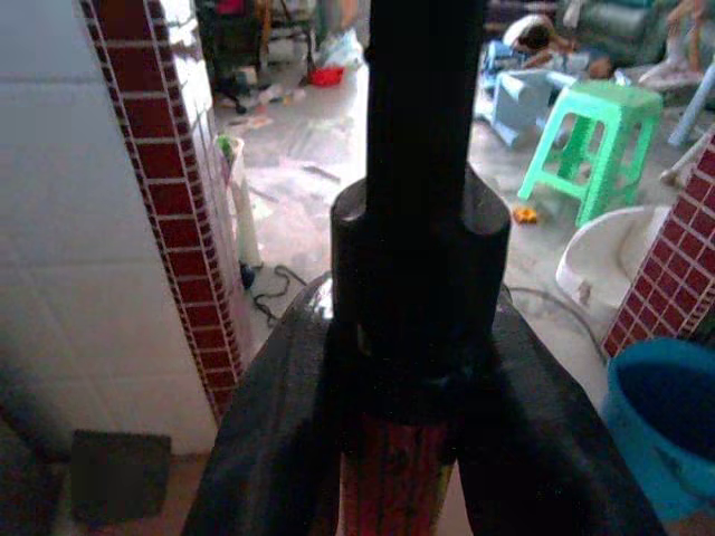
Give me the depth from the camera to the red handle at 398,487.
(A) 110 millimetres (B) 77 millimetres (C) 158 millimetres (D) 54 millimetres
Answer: B
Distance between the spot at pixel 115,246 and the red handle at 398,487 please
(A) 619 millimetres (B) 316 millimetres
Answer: A
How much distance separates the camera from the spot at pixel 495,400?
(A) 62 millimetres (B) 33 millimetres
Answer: A
